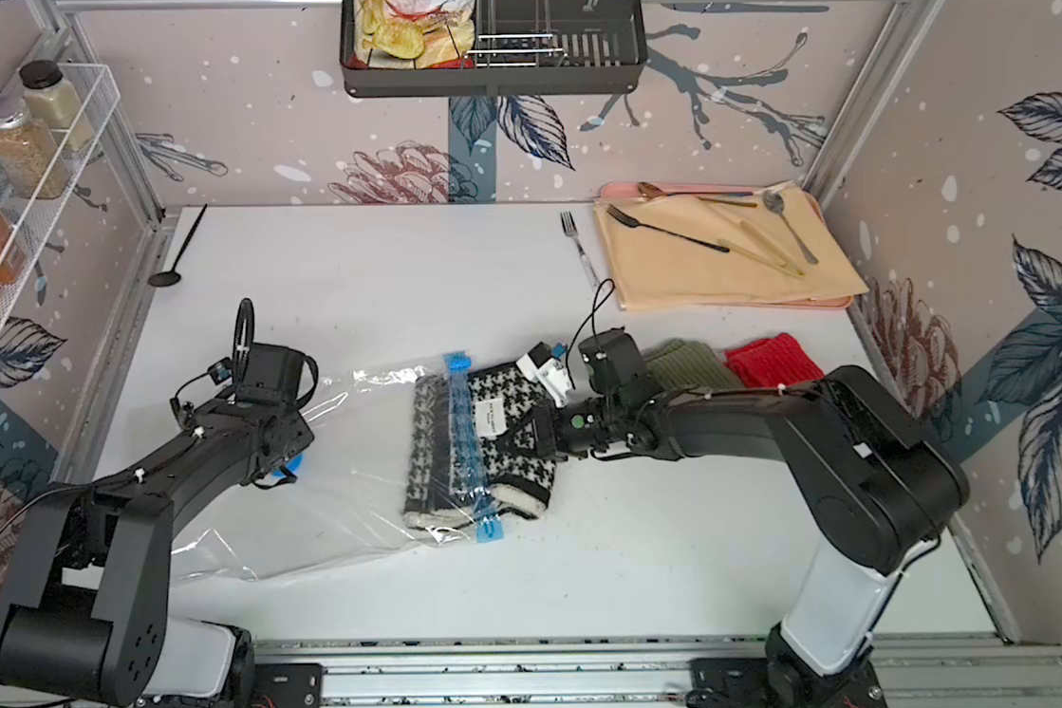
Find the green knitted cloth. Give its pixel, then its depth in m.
(688, 369), 0.967 m
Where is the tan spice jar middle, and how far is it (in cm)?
(30, 159), 77.0 cm
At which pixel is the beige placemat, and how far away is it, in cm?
(773, 246), 116.7 cm
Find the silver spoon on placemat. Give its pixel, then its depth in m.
(773, 199), 1.228 m
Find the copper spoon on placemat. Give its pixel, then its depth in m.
(651, 192), 1.240 m
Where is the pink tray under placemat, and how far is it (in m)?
(624, 192), 1.241 m
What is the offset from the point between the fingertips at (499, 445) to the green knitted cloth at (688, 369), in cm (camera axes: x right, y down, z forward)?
27.0, -9.0, 6.4
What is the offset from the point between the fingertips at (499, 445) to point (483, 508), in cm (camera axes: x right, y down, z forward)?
-2.5, 6.0, -6.3
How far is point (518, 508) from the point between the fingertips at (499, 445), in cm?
9.7
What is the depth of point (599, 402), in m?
0.830
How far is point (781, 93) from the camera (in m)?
1.136
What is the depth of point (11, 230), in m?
0.720
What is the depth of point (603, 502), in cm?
89.3
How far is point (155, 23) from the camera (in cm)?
102.2
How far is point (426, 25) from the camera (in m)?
0.867
